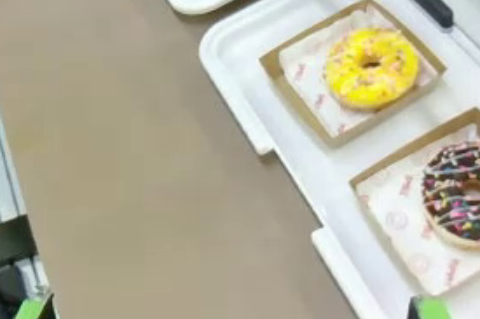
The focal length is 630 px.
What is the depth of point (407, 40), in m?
0.608
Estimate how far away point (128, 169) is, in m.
0.651
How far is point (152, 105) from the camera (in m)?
0.690
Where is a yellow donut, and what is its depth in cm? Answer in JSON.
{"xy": [372, 63], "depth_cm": 61.0}
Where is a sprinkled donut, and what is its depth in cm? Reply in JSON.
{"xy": [473, 182], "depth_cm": 49.7}
